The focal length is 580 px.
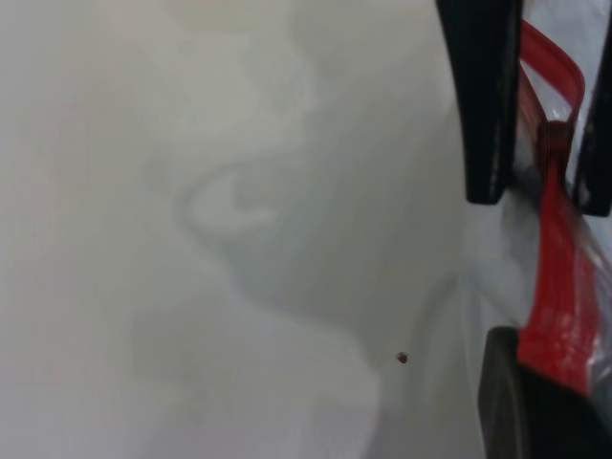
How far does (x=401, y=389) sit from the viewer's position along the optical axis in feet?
0.776

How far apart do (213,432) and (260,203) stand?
0.102 meters

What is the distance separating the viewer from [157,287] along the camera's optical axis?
0.255m

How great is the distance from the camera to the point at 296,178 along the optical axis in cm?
27.6

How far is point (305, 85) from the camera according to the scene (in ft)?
0.984

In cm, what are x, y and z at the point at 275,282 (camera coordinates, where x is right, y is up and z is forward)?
(-1.6, -2.0, 25.4)

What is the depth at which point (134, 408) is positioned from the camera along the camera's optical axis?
233 mm

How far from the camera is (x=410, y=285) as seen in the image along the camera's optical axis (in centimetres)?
25.6

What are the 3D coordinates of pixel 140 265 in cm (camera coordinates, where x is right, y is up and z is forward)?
(-7.6, -1.3, 25.9)

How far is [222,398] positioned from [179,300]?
4.6 cm

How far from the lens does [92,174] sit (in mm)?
280

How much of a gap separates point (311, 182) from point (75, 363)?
12.8 cm

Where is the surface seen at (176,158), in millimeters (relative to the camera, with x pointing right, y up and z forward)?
(-66, 38, 283)

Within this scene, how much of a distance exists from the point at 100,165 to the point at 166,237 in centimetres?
5.2

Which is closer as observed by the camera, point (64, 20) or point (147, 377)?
point (147, 377)

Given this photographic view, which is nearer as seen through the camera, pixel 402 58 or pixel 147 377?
pixel 147 377

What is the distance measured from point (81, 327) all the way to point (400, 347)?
0.134 m

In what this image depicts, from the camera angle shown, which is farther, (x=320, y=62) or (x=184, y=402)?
(x=320, y=62)

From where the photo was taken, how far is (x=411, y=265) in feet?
0.851

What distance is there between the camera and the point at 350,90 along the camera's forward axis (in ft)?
0.979

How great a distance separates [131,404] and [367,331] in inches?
3.91
